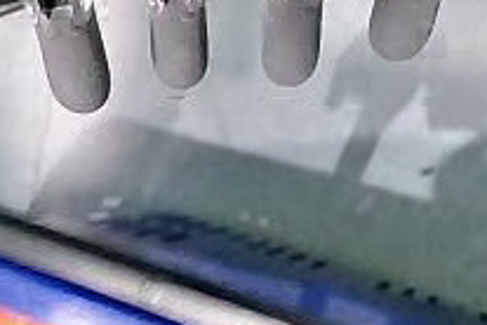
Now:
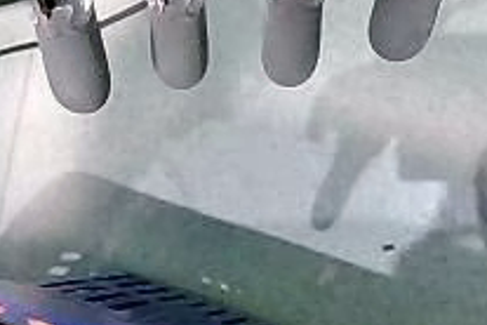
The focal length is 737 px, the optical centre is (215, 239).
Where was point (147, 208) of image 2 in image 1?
[182, 149]
